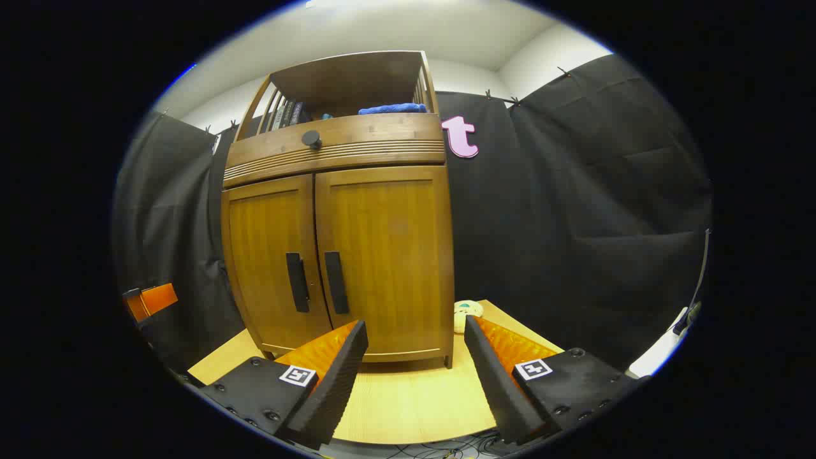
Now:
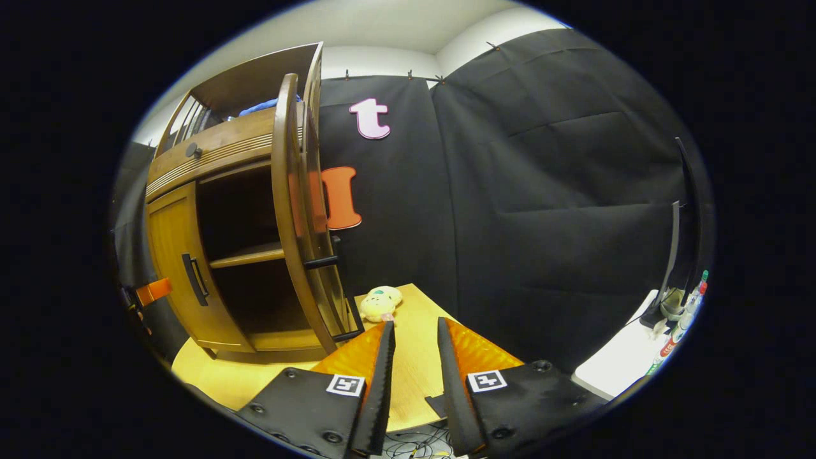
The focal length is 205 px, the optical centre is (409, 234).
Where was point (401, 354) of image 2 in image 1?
hidden
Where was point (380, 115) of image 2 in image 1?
[468, 133]
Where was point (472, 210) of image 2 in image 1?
[552, 232]
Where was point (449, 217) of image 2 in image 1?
[530, 238]
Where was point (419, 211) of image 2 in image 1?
[504, 230]
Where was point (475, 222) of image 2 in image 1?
[553, 244]
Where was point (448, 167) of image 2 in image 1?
[530, 190]
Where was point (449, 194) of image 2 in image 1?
[530, 216]
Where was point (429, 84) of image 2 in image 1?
[507, 105]
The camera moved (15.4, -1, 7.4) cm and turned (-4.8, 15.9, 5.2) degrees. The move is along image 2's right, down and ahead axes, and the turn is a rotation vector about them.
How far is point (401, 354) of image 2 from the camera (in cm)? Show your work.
In image 1: hidden, so can't triangulate
Estimated depth ≈ 50.2 cm
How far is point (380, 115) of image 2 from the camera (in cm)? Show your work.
In image 1: (468, 133)
Lens distortion: too large to triangulate
Estimated depth ≈ 95.3 cm
